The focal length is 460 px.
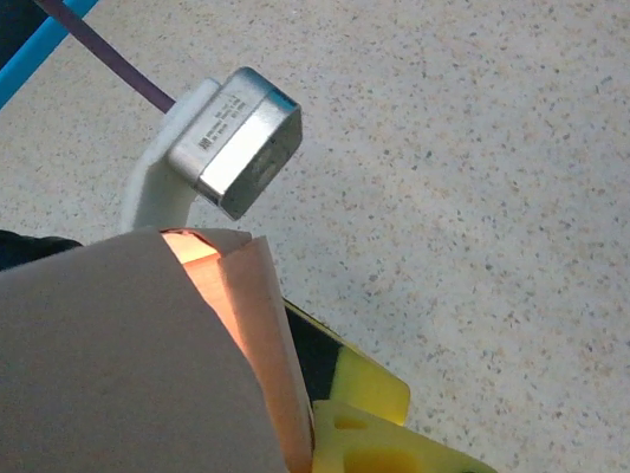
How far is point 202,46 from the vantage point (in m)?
0.408

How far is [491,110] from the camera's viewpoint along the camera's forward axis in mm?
284

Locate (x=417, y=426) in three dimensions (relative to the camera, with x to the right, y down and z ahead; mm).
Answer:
(52, 96, 232)

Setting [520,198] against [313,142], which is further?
[313,142]

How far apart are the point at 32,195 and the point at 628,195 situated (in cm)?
45.9

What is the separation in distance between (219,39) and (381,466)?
0.403 m

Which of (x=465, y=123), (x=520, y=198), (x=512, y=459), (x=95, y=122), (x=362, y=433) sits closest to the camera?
(x=362, y=433)

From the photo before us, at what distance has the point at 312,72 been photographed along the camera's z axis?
349mm

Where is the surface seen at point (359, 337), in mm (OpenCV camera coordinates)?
(25, 57, 260)

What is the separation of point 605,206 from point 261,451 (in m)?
0.241

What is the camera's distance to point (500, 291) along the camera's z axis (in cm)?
24.2

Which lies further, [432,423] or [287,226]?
[287,226]

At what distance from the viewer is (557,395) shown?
0.708 feet

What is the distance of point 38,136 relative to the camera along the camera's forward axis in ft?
1.486

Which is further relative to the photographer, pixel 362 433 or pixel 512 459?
pixel 512 459

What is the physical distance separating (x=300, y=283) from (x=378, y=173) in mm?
85

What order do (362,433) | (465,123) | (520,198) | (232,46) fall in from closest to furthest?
(362,433)
(520,198)
(465,123)
(232,46)

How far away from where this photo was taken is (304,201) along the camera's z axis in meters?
0.308

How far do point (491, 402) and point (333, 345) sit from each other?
0.128 meters

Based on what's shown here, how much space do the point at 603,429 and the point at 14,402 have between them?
0.236 m

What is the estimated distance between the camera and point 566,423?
210 millimetres

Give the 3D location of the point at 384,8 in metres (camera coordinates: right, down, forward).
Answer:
(0.051, -0.168, 0.346)

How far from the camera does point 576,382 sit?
215mm
